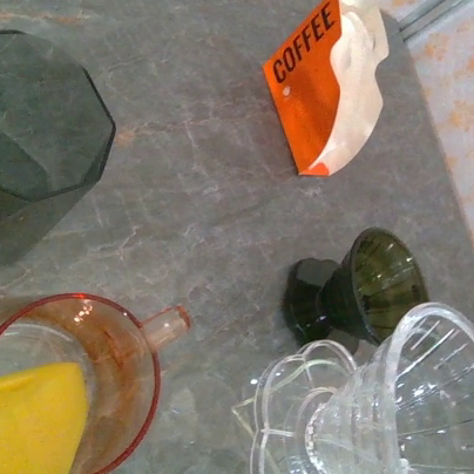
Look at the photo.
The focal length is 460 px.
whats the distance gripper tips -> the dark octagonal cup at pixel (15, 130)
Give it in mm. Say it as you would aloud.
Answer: one hundred sixty-seven millimetres
